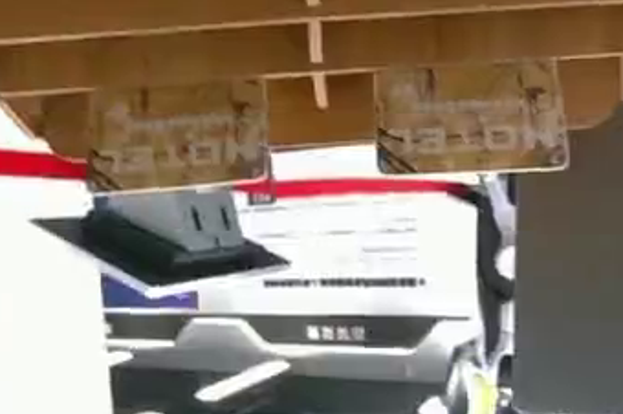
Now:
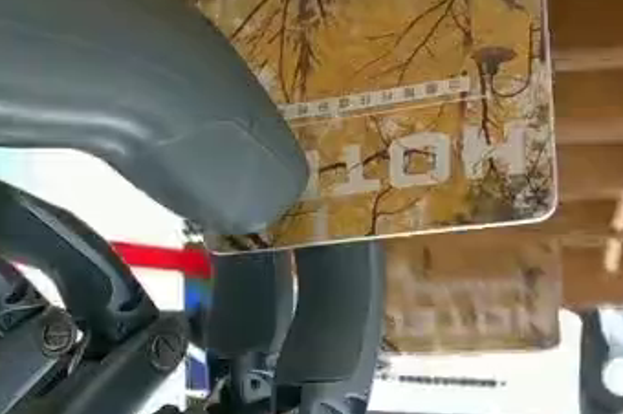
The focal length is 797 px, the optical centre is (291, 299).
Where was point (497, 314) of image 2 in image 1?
[209, 147]
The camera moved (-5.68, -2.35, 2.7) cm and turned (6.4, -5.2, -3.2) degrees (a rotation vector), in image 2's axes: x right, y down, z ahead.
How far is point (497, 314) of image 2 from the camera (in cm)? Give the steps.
Match in image 1: (209, 147)
Lens distortion: small
With the camera's turn undone = (209, 147) rotated by (-6.4, 5.2, 3.2) degrees = (288, 236)
Shift in x = 288 - 497 = -209 px
Pixels from centre = 288 - 291 = -3 px
Depth = (focal length * move right - pixels from centre * move ahead) / shift = (797 * (-5.68) - (-3) * 2.7) / (-209) = (-4526.96 - (-8.1)) / (-209) = -4518.86 / (-209) = 21.6 cm
